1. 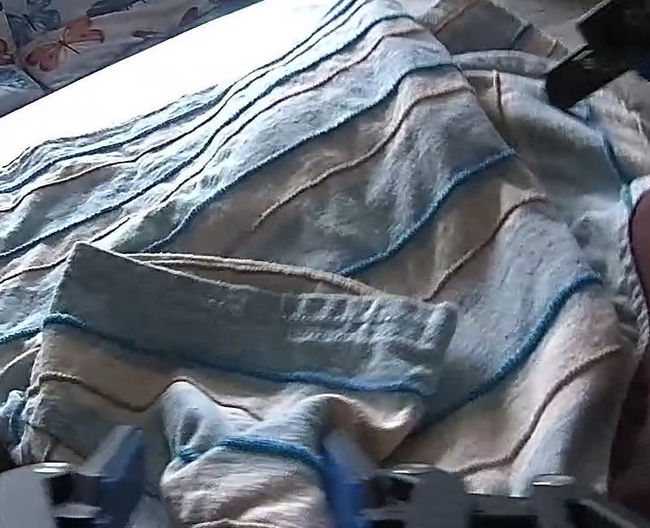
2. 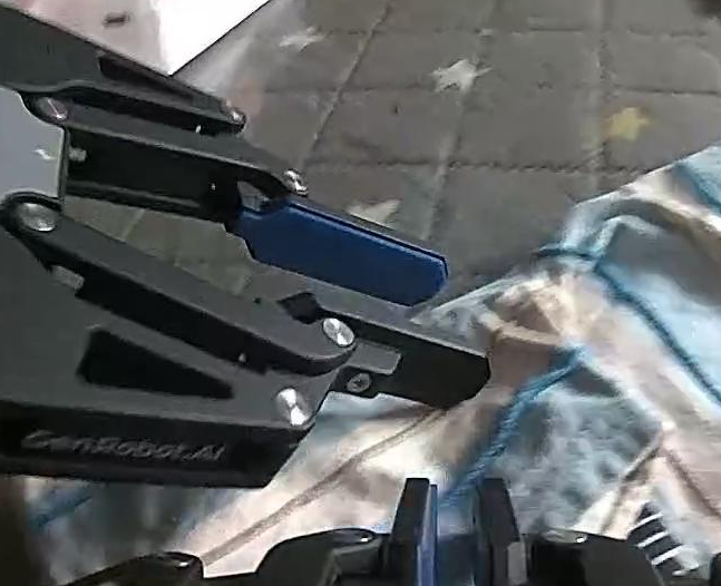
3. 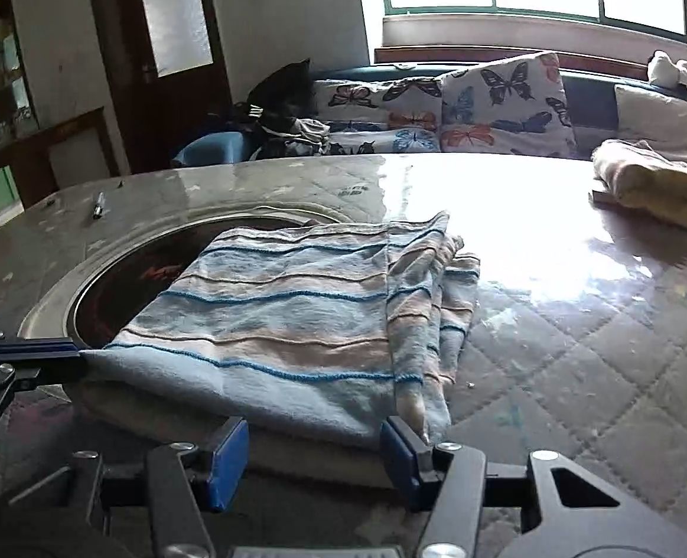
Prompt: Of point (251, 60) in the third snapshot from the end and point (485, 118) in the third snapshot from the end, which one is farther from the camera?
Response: Point (251, 60) in the third snapshot from the end lies farther out.

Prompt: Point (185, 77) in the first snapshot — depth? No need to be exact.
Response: 0.44m.

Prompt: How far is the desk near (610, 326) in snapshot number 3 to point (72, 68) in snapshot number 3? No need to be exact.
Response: Straight line: 3.26m.

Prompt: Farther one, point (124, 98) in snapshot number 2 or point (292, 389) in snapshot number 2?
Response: It's point (124, 98) in snapshot number 2.

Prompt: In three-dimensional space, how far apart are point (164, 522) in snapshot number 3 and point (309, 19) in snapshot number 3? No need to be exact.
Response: roughly 2.34m

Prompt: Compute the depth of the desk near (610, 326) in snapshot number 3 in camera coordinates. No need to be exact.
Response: Roughly 0.24m from the viewpoint.

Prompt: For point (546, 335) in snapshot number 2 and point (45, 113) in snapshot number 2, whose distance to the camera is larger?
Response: point (546, 335) in snapshot number 2

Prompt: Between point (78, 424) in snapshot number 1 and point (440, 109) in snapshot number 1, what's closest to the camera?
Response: Point (78, 424) in snapshot number 1 is in front.

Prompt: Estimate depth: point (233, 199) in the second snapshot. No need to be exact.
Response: Roughly 0.20m from the viewpoint.

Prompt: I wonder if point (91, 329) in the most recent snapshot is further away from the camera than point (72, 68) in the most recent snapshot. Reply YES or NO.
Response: NO

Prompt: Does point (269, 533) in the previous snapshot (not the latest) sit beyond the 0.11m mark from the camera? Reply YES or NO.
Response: YES

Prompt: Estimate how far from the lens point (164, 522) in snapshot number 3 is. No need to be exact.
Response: Approximately 0.06m.

